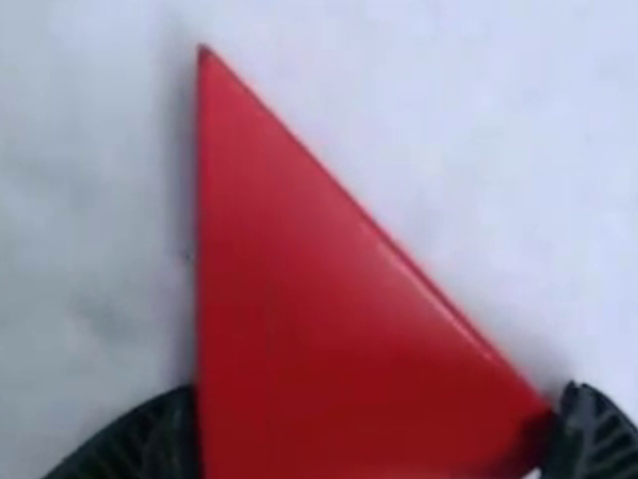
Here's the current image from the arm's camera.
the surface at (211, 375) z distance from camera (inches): 4.6
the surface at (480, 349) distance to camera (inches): 4.7
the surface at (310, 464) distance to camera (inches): 4.7
